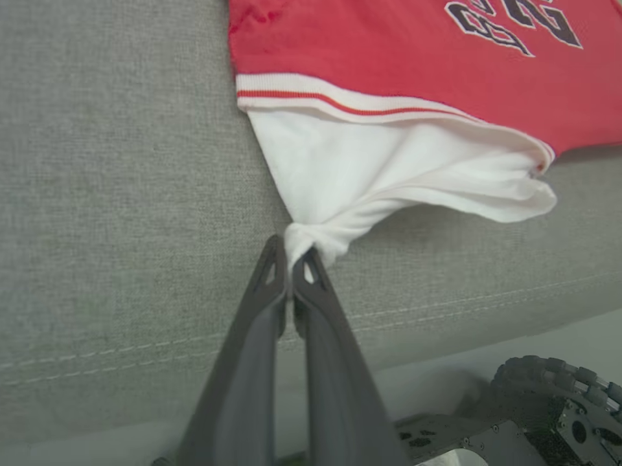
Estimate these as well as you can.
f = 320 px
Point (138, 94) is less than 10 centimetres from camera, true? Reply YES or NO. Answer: NO
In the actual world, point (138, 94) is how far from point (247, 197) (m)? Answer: Approx. 0.065 metres
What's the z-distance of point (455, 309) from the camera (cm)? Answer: Approx. 17.6 centimetres
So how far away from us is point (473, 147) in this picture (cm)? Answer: Approx. 16.7 centimetres
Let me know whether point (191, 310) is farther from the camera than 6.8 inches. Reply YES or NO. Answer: NO
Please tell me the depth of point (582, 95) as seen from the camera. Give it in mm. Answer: Approx. 239 millimetres
